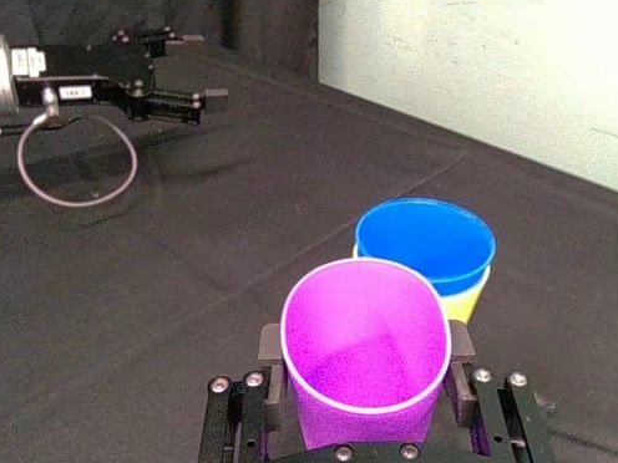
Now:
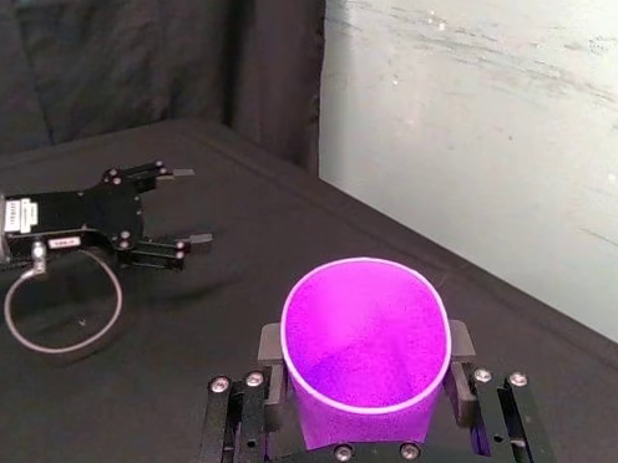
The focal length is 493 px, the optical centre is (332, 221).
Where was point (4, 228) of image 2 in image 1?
[12, 72]
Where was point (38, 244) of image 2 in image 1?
[48, 90]
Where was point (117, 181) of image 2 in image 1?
[126, 39]
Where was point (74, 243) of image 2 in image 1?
[85, 94]
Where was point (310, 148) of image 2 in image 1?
[311, 71]
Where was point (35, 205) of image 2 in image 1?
[42, 55]
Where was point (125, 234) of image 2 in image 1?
[138, 82]
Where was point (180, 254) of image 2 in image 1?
[196, 104]
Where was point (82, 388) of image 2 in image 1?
[100, 244]
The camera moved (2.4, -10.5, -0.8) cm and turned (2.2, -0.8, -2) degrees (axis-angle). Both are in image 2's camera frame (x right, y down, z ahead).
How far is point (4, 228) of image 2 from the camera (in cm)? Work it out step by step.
In image 1: (12, 72)
Lens distortion: small
With the camera's turn undone = (12, 72) rotated by (-2.2, 0.8, 2) degrees = (30, 83)
Shift in y = 83 - 228 = -145 px
Pixels from centre = 83 - 221 = -138 px
Depth = (focal length * move down - pixels from centre * move ahead) / shift = (493 * (-10.5) - (-138) * (-0.8)) / (-145) = (-5176.5 - 110.4) / (-145) = -5286.9 / (-145) = 36.5 cm
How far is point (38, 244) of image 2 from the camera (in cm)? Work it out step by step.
In image 1: (48, 90)
Lens distortion: small
With the camera's turn undone = (48, 90) rotated by (-2.2, 0.8, 2) degrees = (64, 102)
Shift in y = 102 - 244 = -142 px
Pixels from centre = 102 - 221 = -119 px
Depth = (focal length * move down - pixels from centre * move ahead) / shift = (493 * (-10.5) - (-119) * (-0.8)) / (-142) = (-5176.5 - 95.2) / (-142) = -5271.7 / (-142) = 37.1 cm
